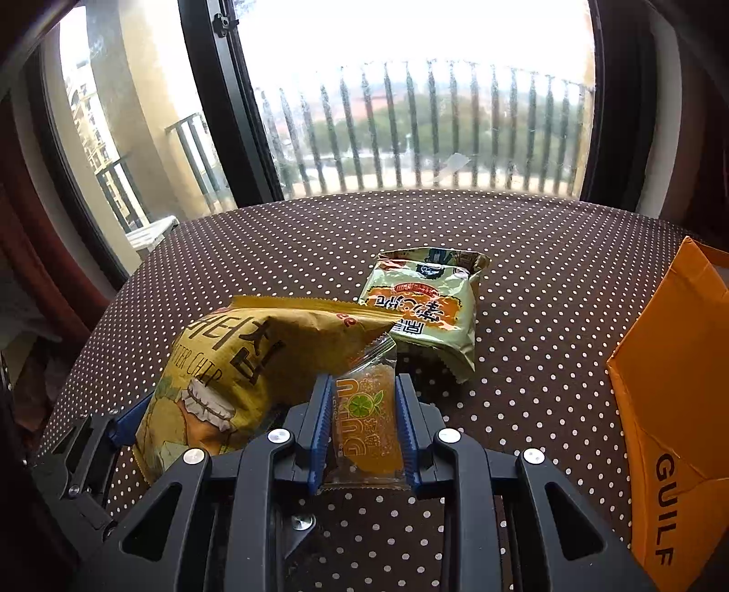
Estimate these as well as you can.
Depth-wise, which is further back, the point at (402, 371) or the point at (193, 427)?
(A) the point at (402, 371) (B) the point at (193, 427)
=> A
Tell me the distance between the camera and the point at (526, 336).
(A) 179 millimetres (B) 297 millimetres
=> A
Which is farther away in this picture, the point at (446, 357) or the point at (146, 329)?
(A) the point at (446, 357) (B) the point at (146, 329)
=> B
please estimate depth for the point at (411, 116)
(A) 427 millimetres (B) 800 millimetres
=> A
How far off is the point at (480, 220) from whoever took this picture?
(A) 143 millimetres (B) 283 millimetres (C) 1111 millimetres (D) 561 millimetres
=> B
How far would I have to move to get from the point at (146, 329) to the point at (193, 427) in a straight line?
(A) 475 millimetres (B) 239 millimetres
=> B
What is the Euclidean distance between the point at (526, 336) and the point at (402, 371)?
(A) 27 millimetres (B) 63 millimetres (C) 95 millimetres (D) 41 millimetres
=> C
